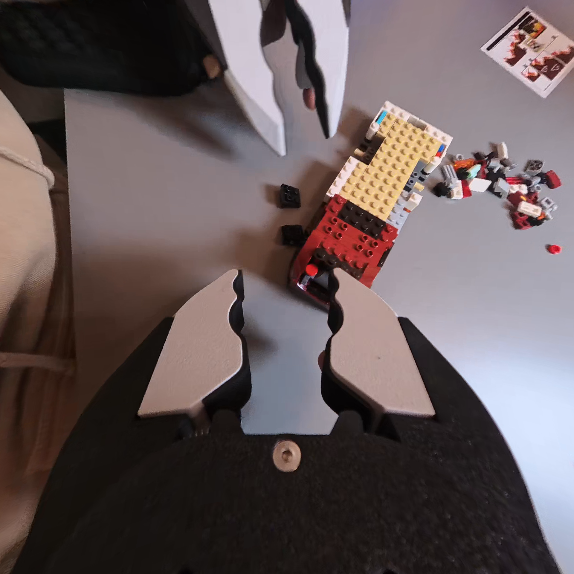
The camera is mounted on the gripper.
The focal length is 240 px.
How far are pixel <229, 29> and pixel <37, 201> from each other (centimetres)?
15.3cm.
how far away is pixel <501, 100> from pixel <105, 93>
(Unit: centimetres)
36.9cm.
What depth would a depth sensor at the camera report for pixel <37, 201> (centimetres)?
15.0cm.
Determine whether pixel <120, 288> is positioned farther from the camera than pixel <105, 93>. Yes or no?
No.
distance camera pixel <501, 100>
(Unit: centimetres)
23.9cm.
